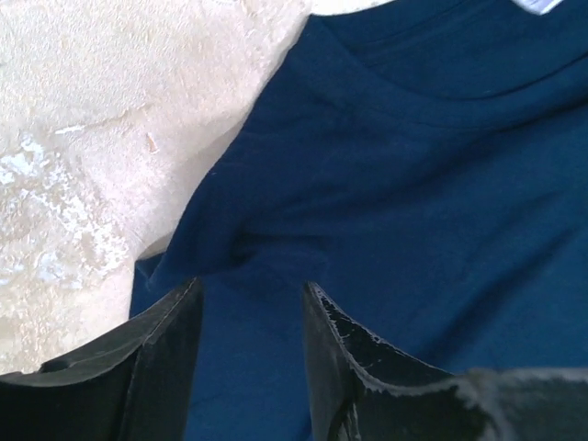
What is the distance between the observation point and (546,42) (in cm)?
19.5

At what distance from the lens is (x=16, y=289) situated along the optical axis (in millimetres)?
194

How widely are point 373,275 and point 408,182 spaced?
5.5 centimetres

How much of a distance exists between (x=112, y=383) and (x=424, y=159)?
18.0 cm

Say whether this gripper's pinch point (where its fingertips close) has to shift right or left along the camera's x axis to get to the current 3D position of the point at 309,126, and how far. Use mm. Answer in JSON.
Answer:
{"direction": "right", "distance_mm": 23}

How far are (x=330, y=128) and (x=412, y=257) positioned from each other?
0.088 meters

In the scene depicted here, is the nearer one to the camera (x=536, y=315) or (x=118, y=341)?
(x=118, y=341)

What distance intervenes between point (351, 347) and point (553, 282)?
21.8 cm

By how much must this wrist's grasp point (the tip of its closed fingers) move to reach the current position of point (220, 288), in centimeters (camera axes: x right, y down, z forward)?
(-2.4, 1.2, 6.5)

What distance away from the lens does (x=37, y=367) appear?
0.695 feet

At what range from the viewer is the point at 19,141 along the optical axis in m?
0.170

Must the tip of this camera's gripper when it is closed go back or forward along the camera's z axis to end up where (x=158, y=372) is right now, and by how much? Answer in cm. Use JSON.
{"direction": "back", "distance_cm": 5.6}

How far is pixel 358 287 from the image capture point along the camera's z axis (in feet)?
0.745

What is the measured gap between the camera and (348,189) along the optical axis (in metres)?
0.204

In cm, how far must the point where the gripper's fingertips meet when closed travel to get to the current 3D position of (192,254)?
6.3

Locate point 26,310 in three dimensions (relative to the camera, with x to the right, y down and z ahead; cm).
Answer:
(-14.1, 4.8, 19.9)

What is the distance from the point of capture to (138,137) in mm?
178

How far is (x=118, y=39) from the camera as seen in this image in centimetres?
16.3

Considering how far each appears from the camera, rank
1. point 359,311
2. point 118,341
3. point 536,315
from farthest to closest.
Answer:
point 536,315 > point 359,311 > point 118,341

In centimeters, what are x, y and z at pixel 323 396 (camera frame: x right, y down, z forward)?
(0.7, 4.3, 9.7)

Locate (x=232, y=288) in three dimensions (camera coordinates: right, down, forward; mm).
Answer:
(-33, 37, 214)

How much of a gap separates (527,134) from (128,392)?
0.712 ft

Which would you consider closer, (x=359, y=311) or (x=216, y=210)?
(x=216, y=210)

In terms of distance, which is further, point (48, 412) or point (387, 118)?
point (387, 118)

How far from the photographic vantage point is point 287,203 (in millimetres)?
200

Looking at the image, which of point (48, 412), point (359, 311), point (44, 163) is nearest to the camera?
point (48, 412)

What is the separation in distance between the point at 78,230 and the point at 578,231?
27.5cm
